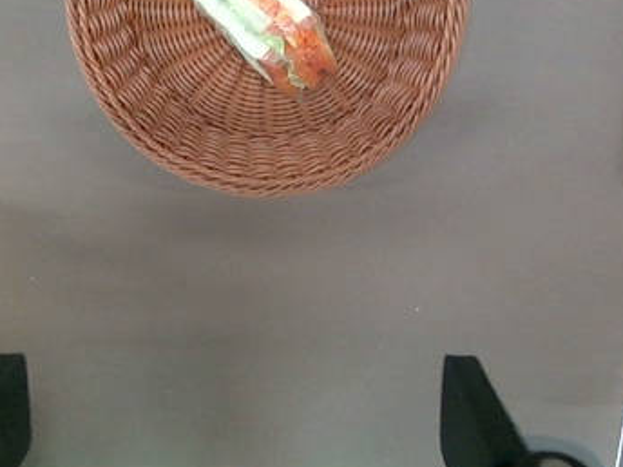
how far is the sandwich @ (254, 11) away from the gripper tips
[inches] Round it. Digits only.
13

